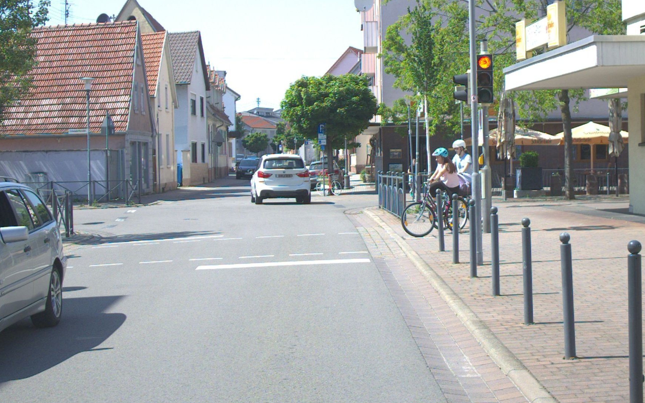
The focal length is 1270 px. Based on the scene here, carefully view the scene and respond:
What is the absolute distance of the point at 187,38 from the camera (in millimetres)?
75805

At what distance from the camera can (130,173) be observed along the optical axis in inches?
2019

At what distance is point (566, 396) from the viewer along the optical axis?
804 centimetres

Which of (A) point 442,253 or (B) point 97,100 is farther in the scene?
(B) point 97,100

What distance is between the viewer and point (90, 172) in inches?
1926

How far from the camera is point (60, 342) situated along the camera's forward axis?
10.9 metres

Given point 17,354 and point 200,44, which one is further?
point 200,44

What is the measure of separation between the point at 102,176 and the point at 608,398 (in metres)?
42.1

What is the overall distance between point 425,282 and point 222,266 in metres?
3.65

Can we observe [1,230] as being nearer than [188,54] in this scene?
Yes

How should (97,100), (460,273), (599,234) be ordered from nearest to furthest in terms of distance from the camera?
1. (460,273)
2. (599,234)
3. (97,100)

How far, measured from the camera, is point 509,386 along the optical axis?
863cm

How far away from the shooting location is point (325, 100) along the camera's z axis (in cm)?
5214

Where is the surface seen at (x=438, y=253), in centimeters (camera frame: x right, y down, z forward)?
(165, 74, 1816)

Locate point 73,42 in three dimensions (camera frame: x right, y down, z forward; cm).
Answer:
(-1102, -697, 5625)

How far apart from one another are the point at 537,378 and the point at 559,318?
279cm

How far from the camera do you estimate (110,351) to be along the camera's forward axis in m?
10.3

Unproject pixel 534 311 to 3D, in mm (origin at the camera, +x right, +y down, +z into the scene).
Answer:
(1816, 936, 10925)

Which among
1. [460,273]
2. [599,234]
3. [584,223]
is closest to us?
[460,273]

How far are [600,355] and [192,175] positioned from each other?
63.3 metres

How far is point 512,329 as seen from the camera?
1089 centimetres

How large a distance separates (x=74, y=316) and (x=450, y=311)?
12.3 ft

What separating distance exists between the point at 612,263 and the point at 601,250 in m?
1.82
